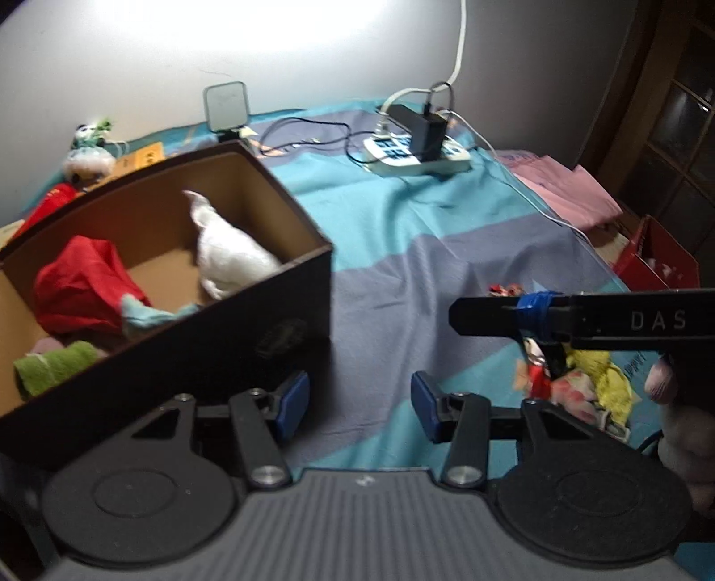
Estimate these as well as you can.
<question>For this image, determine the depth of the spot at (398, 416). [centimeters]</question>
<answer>About 24.2 cm.</answer>
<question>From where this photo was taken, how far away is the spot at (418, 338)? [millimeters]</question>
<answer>About 289 mm.</answer>
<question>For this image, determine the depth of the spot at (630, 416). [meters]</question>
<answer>About 0.266 m.</answer>
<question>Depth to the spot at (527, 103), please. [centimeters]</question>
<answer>About 84.9 cm.</answer>
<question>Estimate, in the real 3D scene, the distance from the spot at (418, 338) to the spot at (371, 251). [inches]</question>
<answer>About 5.0 in.</answer>
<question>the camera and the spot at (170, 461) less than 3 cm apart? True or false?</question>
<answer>False.</answer>
